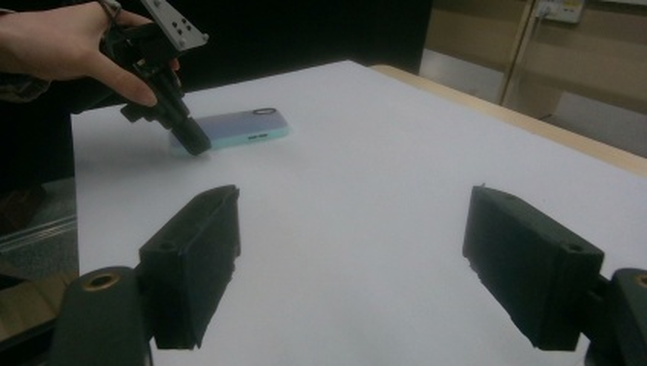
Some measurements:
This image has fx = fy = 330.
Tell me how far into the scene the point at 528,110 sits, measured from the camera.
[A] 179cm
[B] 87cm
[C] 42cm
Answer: [A]
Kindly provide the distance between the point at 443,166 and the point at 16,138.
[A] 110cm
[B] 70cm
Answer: [A]
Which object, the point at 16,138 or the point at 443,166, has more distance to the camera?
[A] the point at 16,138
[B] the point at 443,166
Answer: [A]
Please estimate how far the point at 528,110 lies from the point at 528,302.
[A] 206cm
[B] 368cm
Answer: [A]
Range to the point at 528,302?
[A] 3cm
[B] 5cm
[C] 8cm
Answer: [C]
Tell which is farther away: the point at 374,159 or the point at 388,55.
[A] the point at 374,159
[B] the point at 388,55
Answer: [B]
